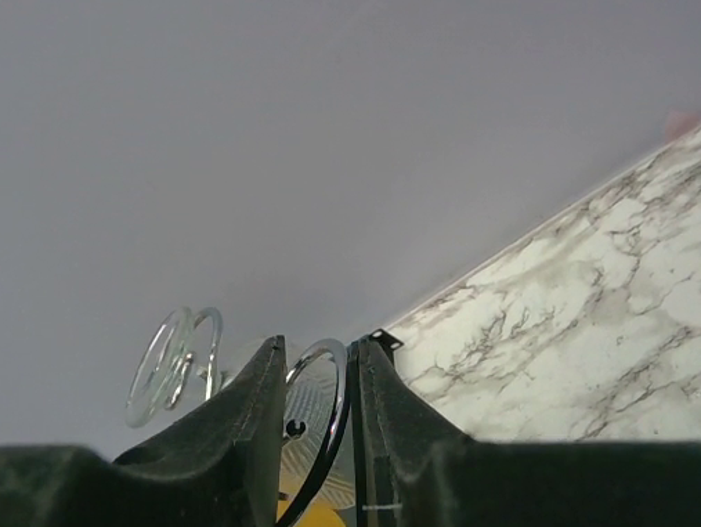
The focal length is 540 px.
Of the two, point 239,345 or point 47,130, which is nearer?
point 47,130

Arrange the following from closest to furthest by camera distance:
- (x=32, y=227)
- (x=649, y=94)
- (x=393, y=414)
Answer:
(x=393, y=414) < (x=649, y=94) < (x=32, y=227)

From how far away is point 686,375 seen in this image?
402mm

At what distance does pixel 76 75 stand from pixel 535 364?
1.620 ft

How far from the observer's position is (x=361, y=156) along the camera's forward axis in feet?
1.790

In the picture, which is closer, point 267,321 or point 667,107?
point 667,107

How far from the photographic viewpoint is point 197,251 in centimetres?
62.4

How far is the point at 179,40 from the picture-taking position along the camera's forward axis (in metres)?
0.467

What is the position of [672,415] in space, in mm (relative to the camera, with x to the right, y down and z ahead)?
(239, 113, 394)

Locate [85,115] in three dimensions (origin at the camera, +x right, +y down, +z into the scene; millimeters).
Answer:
(-250, -139, 511)

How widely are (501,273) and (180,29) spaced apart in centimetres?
39.9

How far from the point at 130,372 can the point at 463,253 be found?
500mm

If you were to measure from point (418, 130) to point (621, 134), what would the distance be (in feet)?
0.656

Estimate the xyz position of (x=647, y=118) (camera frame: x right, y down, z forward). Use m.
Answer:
(0.285, -0.139, 0.520)

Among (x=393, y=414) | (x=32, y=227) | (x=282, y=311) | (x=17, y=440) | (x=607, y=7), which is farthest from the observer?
(x=17, y=440)

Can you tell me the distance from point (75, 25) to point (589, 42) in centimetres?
43.9

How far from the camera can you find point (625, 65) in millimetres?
487

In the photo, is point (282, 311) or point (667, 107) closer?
point (667, 107)

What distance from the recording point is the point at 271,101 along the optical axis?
1.659 feet

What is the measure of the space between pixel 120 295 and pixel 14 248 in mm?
127

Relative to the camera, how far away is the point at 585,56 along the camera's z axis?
0.481 m

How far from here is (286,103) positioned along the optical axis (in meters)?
0.507

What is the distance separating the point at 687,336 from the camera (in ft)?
1.366
